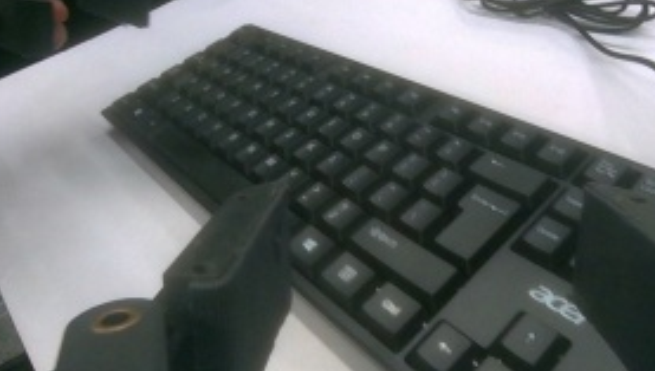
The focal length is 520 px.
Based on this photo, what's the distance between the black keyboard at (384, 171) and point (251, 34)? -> 20.6 centimetres
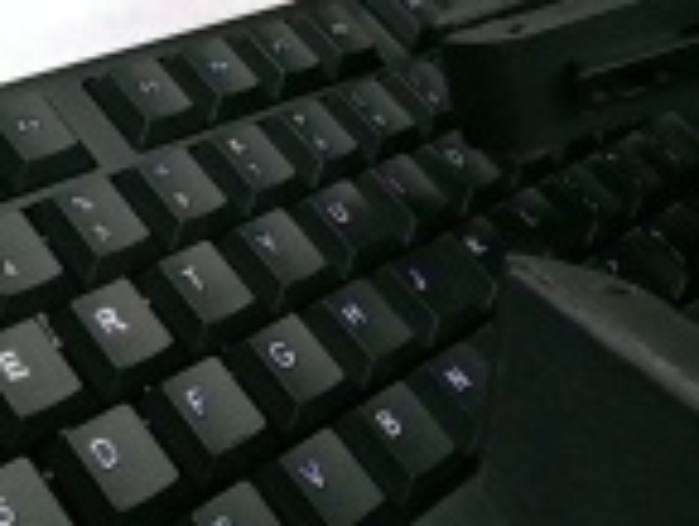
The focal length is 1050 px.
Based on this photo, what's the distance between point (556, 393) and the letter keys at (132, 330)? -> 8.5 centimetres
